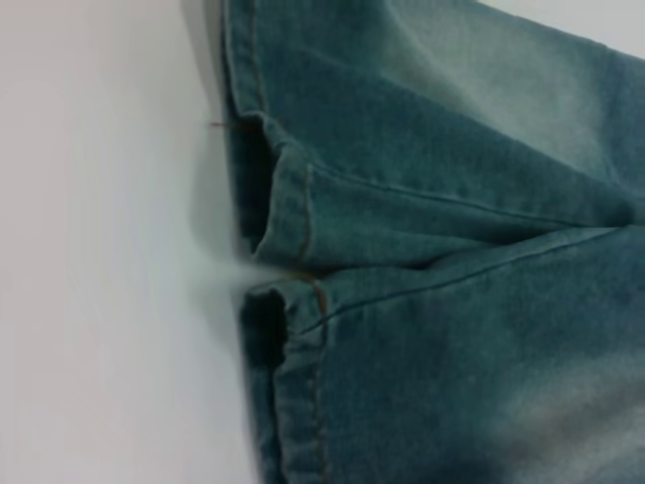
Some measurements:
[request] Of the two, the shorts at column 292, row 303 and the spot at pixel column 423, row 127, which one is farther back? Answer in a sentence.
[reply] The spot at pixel column 423, row 127 lies farther out.
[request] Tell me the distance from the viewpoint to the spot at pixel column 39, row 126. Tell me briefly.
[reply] Maybe 22.0 cm.
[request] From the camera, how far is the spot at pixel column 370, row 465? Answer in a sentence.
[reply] I'd estimate 24.2 cm.
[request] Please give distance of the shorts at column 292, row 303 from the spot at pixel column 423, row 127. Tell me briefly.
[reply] About 13.7 cm.
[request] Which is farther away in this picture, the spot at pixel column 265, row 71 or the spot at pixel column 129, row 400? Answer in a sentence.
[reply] The spot at pixel column 265, row 71 is deeper.
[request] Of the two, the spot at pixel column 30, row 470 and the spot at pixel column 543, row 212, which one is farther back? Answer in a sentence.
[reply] That would be the spot at pixel column 543, row 212.
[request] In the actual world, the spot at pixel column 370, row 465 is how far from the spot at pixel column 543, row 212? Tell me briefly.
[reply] roughly 18.0 cm
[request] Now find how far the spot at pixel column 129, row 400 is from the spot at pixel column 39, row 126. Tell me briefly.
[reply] approx 10.2 cm
